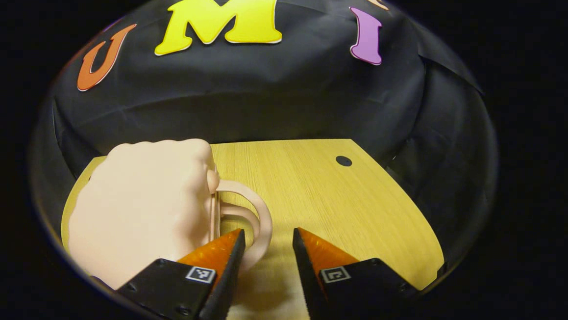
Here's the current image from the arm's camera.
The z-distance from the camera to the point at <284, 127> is 0.443 m.
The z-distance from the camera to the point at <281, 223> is 0.255 m.
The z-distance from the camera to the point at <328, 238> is 0.234 m.
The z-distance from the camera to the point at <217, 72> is 0.286 m.
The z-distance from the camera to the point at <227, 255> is 0.081 m.
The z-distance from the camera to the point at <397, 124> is 0.557 m.
